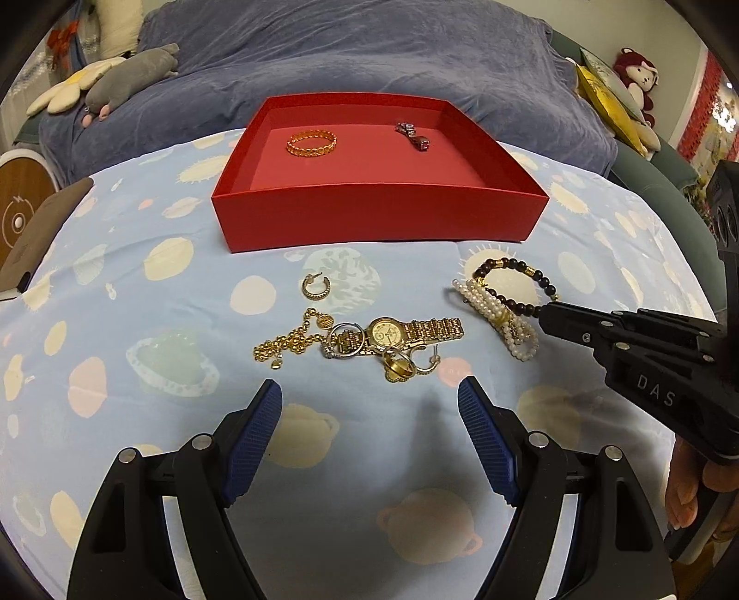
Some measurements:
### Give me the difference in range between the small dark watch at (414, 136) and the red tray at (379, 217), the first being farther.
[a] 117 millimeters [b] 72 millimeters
[a] 117 millimeters

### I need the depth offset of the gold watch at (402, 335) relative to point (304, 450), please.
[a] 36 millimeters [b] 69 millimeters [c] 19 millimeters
[a] 36 millimeters

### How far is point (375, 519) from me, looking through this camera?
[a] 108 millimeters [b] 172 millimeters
[a] 108 millimeters

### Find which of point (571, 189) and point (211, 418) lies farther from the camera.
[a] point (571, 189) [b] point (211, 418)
[a] point (571, 189)

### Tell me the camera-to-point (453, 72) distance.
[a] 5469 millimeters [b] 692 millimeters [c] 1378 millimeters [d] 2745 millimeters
[b] 692 millimeters

